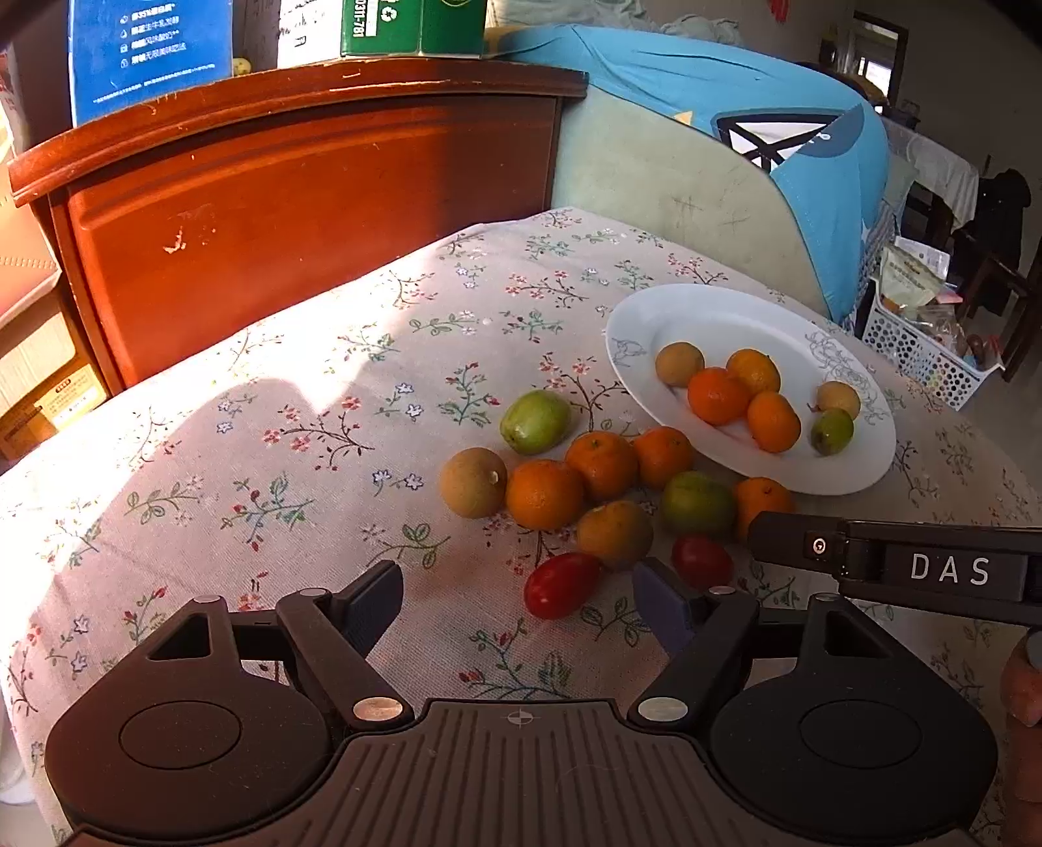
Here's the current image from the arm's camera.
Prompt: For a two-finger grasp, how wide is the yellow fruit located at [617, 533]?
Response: 2.8 cm

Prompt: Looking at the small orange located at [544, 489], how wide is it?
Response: 3.0 cm

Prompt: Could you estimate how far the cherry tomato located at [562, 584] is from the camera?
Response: 16.3 cm

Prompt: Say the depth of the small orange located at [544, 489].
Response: 18.3 cm

